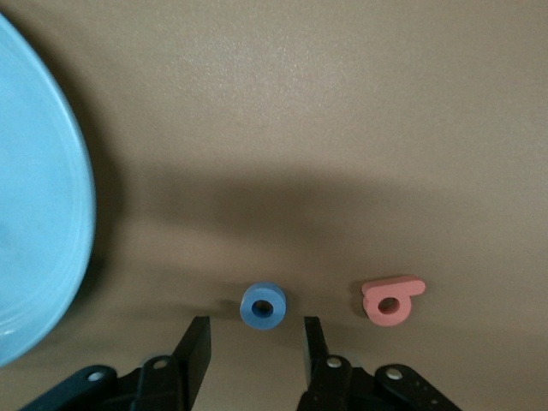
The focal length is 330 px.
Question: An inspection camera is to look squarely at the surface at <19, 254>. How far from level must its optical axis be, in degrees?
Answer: approx. 84°

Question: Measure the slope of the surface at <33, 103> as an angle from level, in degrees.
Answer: approx. 25°

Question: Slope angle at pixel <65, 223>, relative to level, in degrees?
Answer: approx. 28°

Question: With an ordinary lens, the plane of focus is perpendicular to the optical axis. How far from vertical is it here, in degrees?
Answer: approx. 78°

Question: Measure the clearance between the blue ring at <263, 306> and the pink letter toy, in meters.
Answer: approx. 0.041 metres

